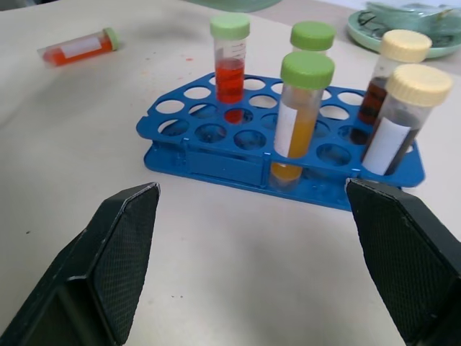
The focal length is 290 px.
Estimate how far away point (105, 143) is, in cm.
30.4
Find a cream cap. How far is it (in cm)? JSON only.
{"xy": [404, 46], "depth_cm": 21.1}
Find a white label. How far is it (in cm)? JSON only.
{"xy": [390, 136], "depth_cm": 19.3}
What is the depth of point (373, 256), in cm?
8.2
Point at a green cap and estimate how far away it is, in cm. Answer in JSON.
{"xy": [310, 35], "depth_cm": 22.1}
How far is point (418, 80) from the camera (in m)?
0.17
